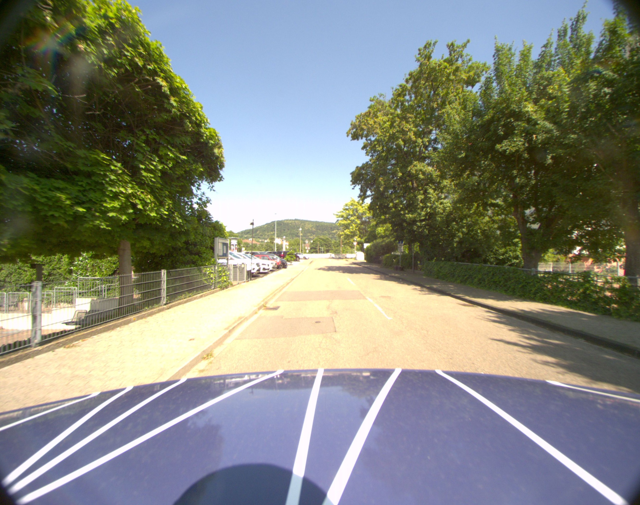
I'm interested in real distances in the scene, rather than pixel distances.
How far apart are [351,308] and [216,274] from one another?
204 inches

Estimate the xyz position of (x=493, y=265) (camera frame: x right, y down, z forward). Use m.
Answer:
(10.78, 0.81, 14.16)

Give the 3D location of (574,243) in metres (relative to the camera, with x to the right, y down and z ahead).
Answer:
(8.71, -0.29, 7.77)

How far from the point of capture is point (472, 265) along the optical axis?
48.0 ft

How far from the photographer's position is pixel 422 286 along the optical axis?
14277 mm

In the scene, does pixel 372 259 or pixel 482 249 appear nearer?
pixel 482 249

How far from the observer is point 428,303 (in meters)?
9.97

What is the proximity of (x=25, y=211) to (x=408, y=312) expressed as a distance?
29.6ft

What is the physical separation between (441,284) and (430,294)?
124 centimetres

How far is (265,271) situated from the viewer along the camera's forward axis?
16.1 metres

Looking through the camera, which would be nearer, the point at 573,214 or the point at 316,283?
the point at 573,214

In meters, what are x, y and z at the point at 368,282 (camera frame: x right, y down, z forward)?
(3.65, 2.21, 16.97)

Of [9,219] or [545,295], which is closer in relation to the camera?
[9,219]

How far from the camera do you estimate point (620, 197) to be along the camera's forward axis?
5825mm

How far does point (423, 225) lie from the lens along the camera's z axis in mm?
13894

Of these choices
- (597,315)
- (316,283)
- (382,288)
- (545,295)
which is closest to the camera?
(597,315)

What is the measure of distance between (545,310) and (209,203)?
1112 cm

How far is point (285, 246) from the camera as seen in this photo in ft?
155

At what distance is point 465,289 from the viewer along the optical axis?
10.7 meters

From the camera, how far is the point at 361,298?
10420mm

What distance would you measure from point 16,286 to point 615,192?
81.1 feet

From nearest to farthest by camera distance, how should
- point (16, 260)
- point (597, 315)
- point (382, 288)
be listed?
point (16, 260) → point (597, 315) → point (382, 288)

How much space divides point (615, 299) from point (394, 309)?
5255mm
